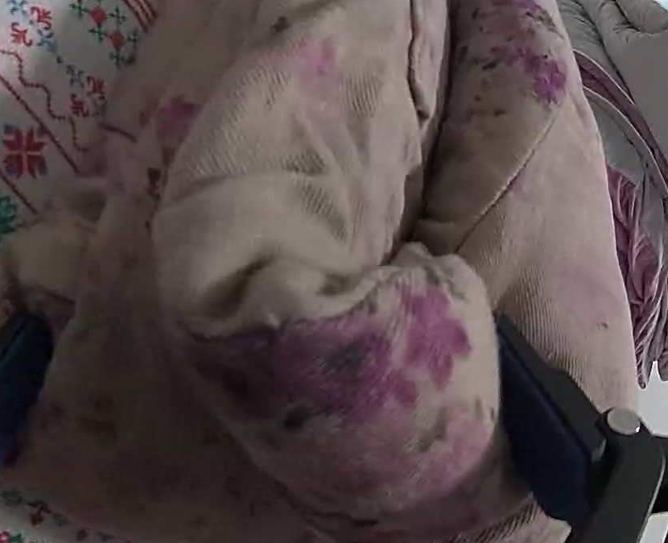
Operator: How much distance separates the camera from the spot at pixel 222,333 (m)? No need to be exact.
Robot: about 0.07 m
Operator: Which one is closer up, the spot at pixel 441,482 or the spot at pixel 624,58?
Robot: the spot at pixel 441,482
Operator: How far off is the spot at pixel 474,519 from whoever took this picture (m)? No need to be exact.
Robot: about 0.09 m
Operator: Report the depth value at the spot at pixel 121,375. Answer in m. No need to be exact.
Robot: about 0.09 m
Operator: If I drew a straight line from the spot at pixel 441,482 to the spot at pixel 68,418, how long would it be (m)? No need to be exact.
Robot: about 0.08 m
